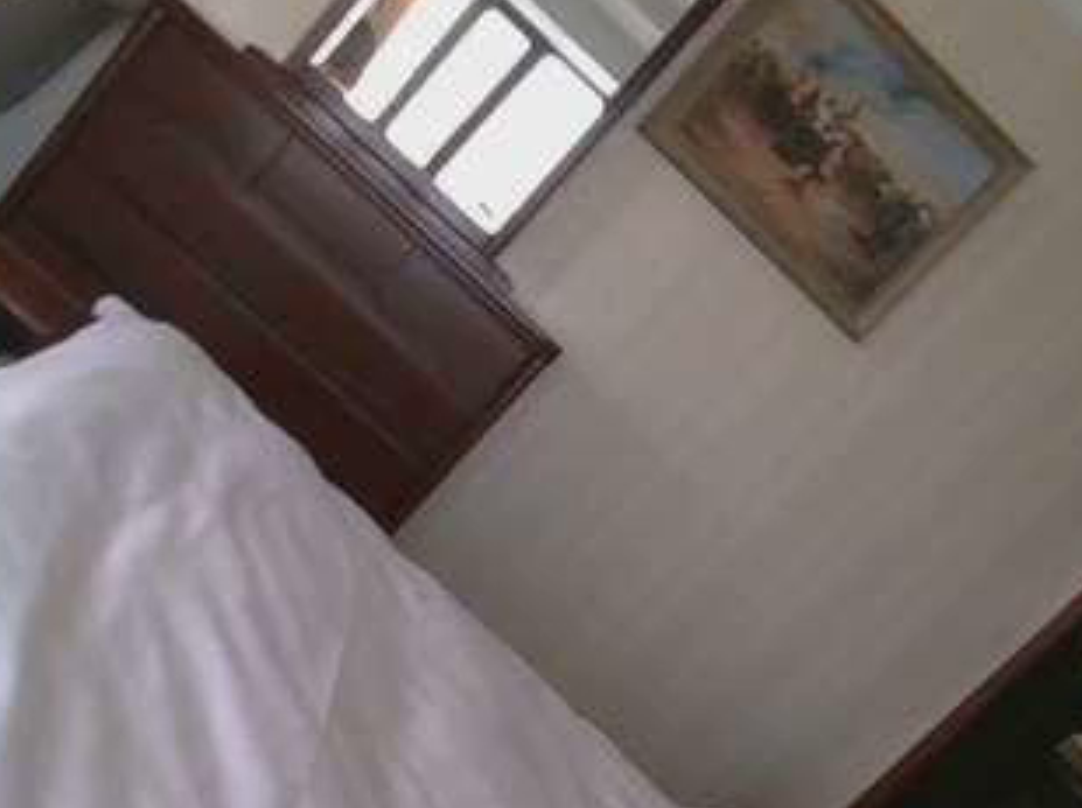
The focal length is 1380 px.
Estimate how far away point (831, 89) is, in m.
3.411
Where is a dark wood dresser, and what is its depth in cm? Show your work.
Pixel: (194, 190)
Opposite edges: (79, 104), (493, 421)
Size in the image = √((493 − 79)² + (421 − 104)²) = 521 px
Real size ≈ 114.5 cm
Depth = focal length × real size ÷ size in the image = 1380 × 114.5 ÷ 521 = 303.3 cm
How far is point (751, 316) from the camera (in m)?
3.579
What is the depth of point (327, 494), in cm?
162.9
